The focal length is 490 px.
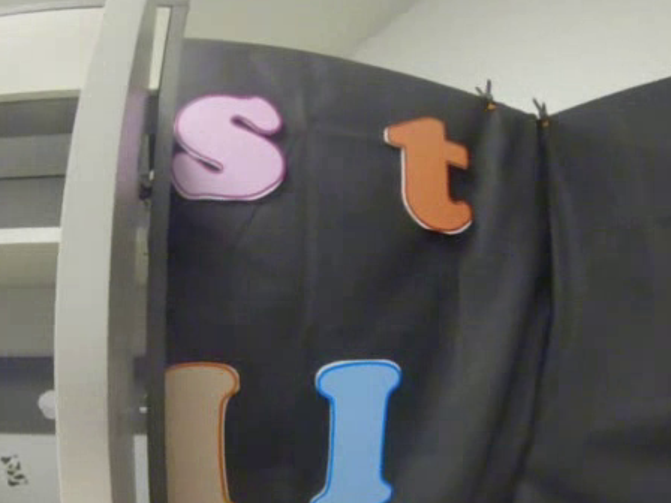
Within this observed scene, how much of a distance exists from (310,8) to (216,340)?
2175 mm

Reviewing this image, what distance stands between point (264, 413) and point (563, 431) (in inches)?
21.17

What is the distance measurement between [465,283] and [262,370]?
1.285 feet

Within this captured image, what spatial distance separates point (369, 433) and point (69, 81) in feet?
2.23

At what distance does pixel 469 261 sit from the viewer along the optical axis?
84.1 centimetres

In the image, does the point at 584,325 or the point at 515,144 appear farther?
the point at 515,144

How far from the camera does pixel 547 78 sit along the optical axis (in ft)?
4.08

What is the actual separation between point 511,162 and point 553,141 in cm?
15.9

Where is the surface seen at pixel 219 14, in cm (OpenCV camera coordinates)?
(-49.2, -140.9, 213.7)

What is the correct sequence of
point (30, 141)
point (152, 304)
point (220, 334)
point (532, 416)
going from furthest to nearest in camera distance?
point (532, 416) > point (220, 334) > point (30, 141) > point (152, 304)

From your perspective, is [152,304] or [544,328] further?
[544,328]

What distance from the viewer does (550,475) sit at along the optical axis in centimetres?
73.1

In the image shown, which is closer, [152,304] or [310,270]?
[152,304]

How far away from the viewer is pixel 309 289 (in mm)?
724

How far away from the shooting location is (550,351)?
0.83m

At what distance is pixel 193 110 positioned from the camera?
0.74 meters

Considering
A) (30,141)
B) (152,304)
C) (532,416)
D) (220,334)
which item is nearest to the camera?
(152,304)

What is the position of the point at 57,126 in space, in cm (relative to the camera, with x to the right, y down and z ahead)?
(-26.5, -16.2, 41.7)

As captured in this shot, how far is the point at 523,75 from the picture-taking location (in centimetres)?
133.2

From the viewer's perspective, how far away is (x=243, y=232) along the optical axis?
0.71 m

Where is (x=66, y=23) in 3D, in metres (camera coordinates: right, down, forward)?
(-0.247, -0.290, 0.391)

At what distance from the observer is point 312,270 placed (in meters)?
0.73
